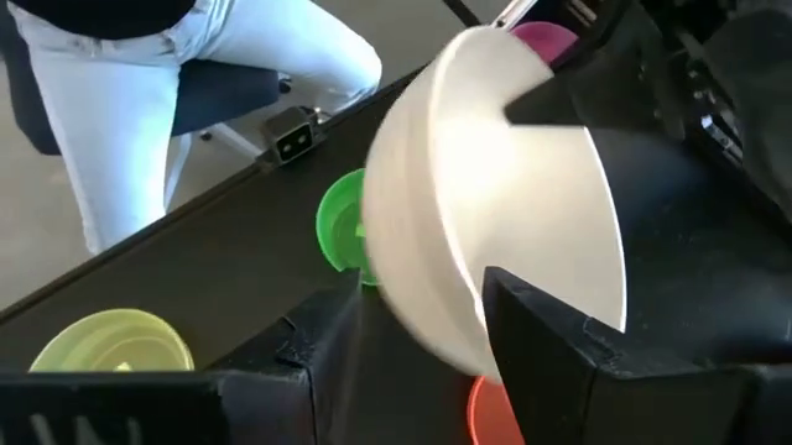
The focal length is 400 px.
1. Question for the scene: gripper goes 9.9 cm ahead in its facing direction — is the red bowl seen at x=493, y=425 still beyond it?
Yes
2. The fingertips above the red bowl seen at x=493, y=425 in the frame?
Yes
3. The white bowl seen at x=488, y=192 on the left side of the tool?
No
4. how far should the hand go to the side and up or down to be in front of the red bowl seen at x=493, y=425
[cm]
Right 8.1 cm, down 25.8 cm
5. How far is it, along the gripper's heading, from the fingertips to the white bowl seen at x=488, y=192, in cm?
12.5 cm
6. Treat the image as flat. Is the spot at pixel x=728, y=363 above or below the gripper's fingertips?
Below
